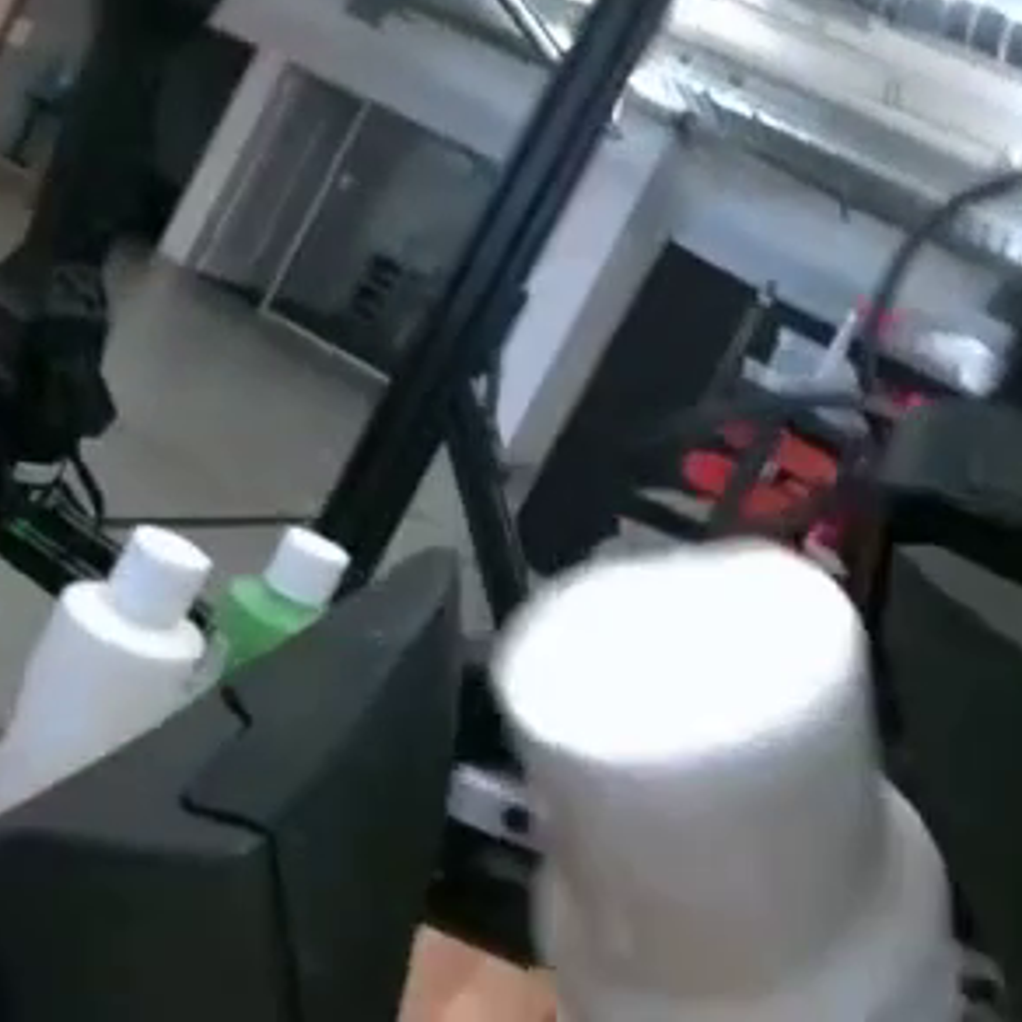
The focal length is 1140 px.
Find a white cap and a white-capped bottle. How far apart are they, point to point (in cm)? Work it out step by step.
White cap: at (162, 565), depth: about 37.6 cm
White-capped bottle: at (117, 666), depth: about 36.1 cm
Gap across the image: about 3.2 cm
Depth gap = 37.6 - 36.1 = 1.5 cm
Total distance = sqrt(gap across the image^2 + depth gap^2) = sqrt(3.2^2 + 1.5^2) = 3.5 cm
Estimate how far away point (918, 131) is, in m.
4.607
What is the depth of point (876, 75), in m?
4.579
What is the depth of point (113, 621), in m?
0.367
